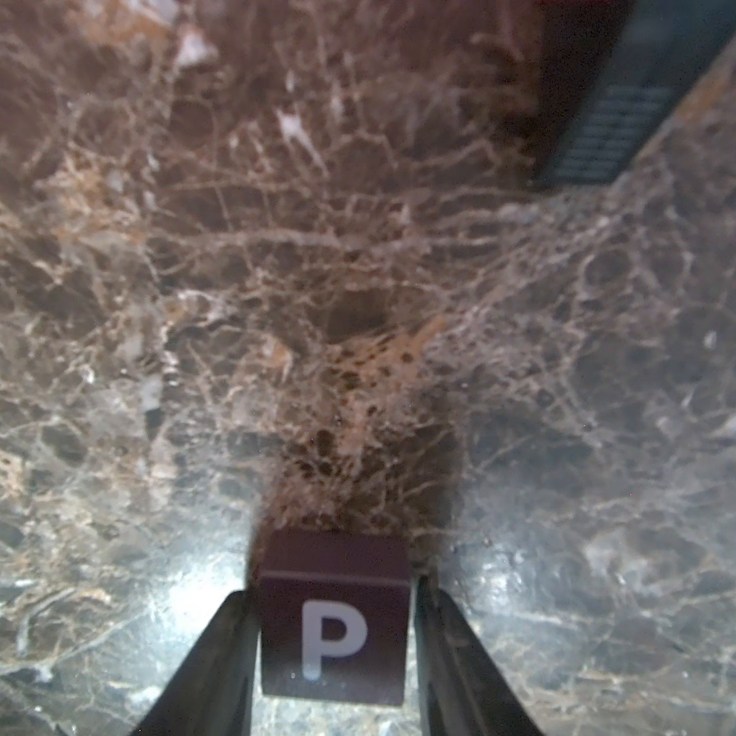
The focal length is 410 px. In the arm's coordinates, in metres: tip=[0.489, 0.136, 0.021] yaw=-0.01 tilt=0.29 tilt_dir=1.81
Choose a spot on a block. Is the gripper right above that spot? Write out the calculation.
Block: pixel (333, 581)
Going straight down, the gripper lands at: (336, 613)
Error right in the image ≈ 0.000 m
Error up in the image ≈ 0.016 m
Image right, in the arm's axes = (cos(yaw), sin(yaw)) = (cos(-0.01), sin(-0.01)) = (1.000, -0.010)
Image up, in the arm's axes = (-sin(yaw), cos(yaw)) = (0.010, 1.000)
Move = error right · image right + error up · image up = 0.000 · (1.000, -0.010) + 0.016 · (0.010, 1.000) = (0.000, 0.016) m
New position = tip + move = (0.489, 0.136) + (0.000, 0.016) = (0.489, 0.152) m
Distance to move = √(0.000² + 0.016²) = 0.016 m
Lined up (within 0.02 m)? 0.016 < 0.02, so yes
